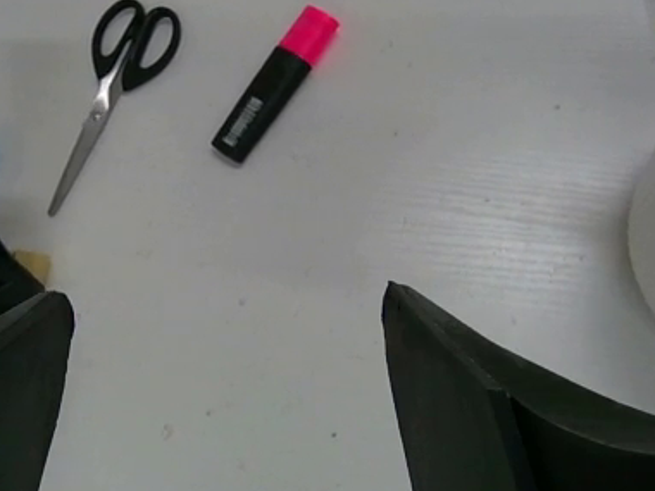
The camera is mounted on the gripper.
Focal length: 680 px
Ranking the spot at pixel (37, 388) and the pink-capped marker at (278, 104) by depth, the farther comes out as the pink-capped marker at (278, 104).
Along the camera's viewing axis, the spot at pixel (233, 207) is 40.4 cm out.
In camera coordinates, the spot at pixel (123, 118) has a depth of 43.4 cm.
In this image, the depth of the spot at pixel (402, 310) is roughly 13.3 cm.
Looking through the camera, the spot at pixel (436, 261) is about 37.4 cm away.
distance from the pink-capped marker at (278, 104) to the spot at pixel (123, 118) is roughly 10.9 cm
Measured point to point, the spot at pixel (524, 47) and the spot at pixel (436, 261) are 13.3 cm apart.
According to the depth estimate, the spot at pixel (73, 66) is 45.2 cm from the camera.
